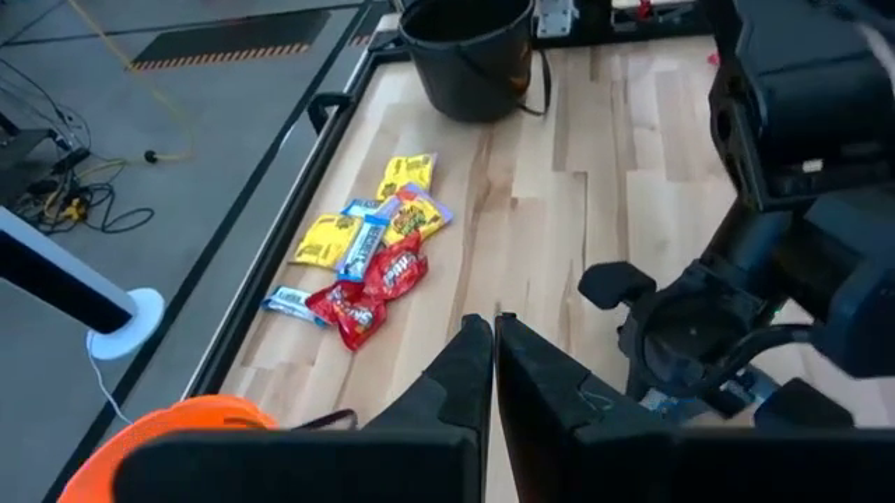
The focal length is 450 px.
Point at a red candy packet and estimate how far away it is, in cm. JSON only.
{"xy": [399, 264], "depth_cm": 49.7}
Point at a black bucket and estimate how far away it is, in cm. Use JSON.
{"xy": [457, 76], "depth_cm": 56.2}
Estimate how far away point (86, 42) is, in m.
3.54
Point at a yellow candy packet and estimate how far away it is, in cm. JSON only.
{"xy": [327, 239], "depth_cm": 55.1}
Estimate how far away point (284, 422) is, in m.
0.43
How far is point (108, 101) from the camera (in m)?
2.88
